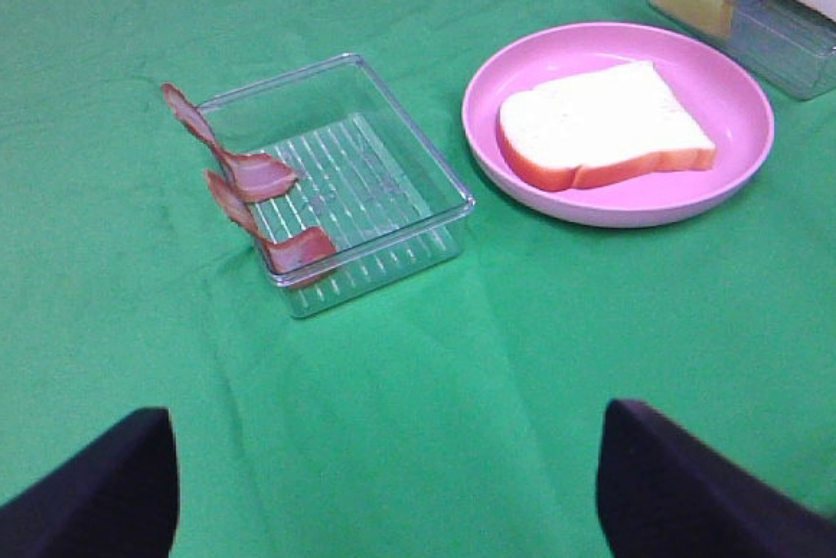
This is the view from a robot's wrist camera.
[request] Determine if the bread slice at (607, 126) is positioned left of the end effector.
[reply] no
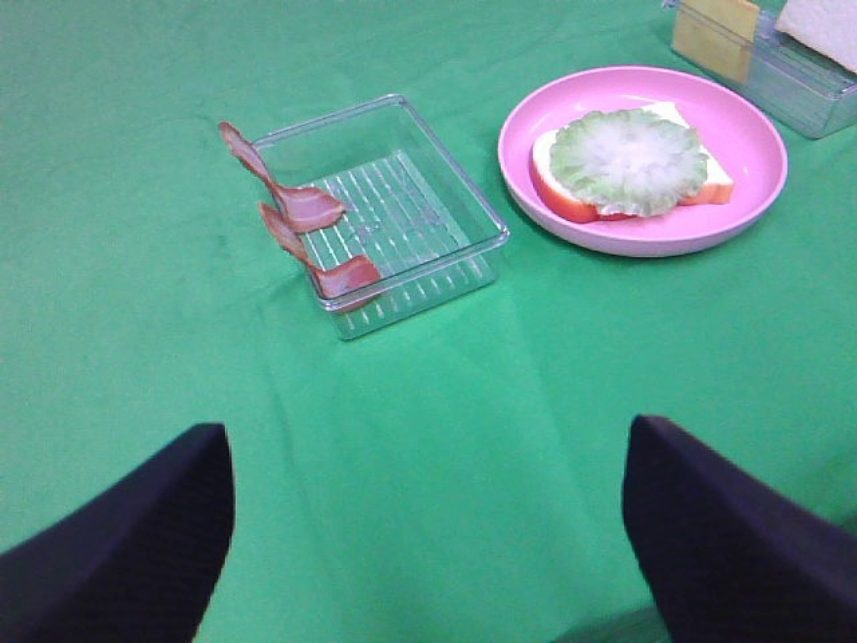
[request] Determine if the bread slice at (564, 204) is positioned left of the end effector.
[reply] no
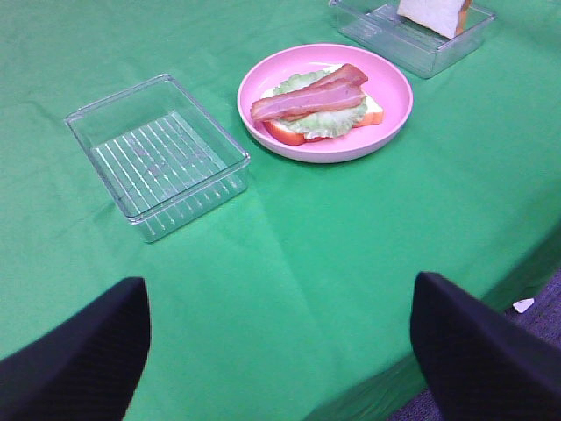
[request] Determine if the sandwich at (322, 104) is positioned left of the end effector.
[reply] no
